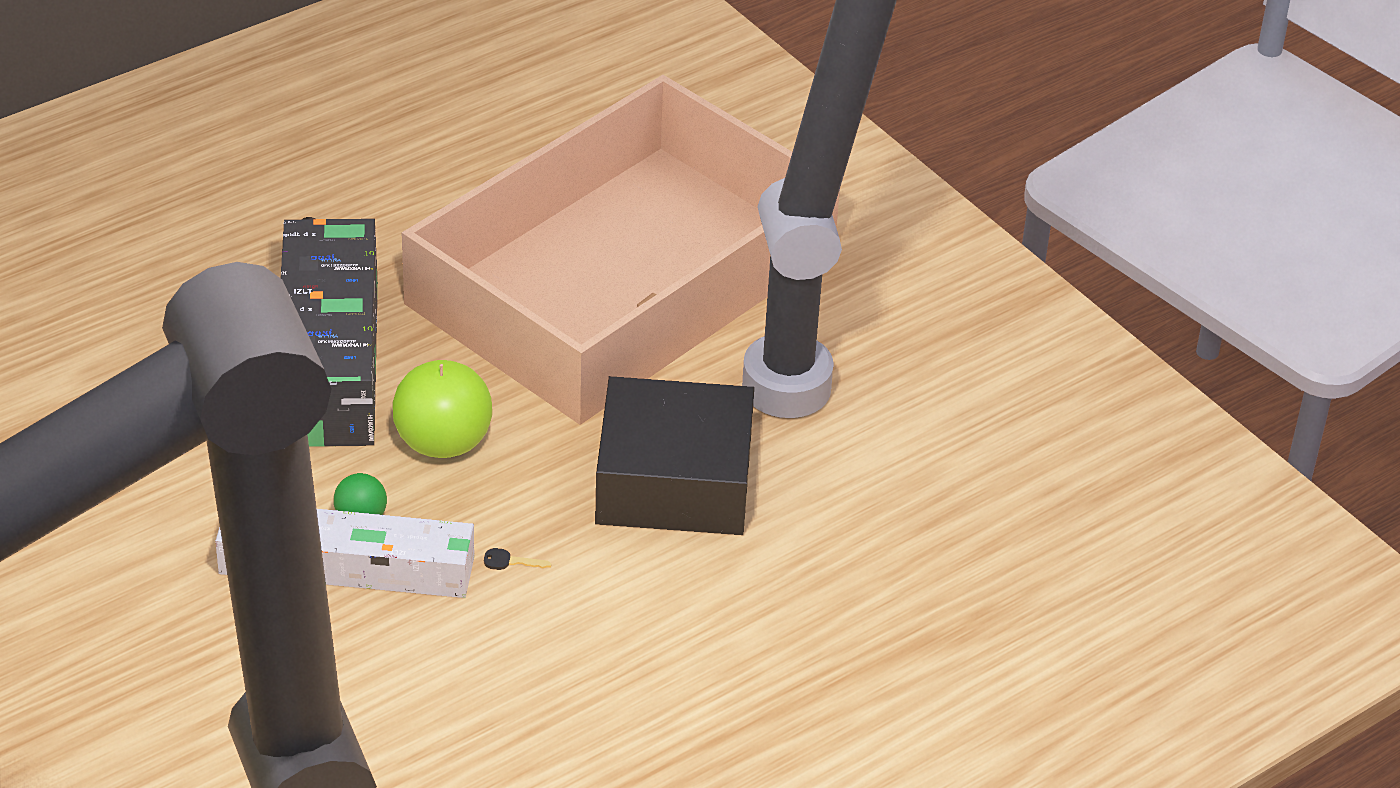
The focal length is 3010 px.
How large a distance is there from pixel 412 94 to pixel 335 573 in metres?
0.595

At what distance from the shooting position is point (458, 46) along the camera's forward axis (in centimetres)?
269.5

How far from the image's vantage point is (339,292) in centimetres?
233.8

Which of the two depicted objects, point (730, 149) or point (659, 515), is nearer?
point (659, 515)

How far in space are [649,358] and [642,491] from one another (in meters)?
0.168

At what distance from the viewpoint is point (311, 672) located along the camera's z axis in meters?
1.815

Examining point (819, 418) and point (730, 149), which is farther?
point (730, 149)

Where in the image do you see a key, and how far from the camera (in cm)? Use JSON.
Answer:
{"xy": [505, 560], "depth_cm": 222.5}

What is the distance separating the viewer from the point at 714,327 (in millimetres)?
2420

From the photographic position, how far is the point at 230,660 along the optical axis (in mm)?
2146

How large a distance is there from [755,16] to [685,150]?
1670 millimetres

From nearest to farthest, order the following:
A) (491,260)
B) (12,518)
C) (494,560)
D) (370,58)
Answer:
(12,518) → (494,560) → (491,260) → (370,58)

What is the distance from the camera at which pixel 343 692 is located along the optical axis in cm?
212.8

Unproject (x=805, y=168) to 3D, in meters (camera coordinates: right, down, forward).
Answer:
(0.077, -0.165, 2.207)

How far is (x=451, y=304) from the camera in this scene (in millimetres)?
2385

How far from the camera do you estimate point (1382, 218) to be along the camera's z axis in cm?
319.5

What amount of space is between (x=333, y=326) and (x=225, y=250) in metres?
0.210

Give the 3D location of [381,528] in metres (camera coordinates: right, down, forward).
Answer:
(-0.232, 0.098, 2.197)
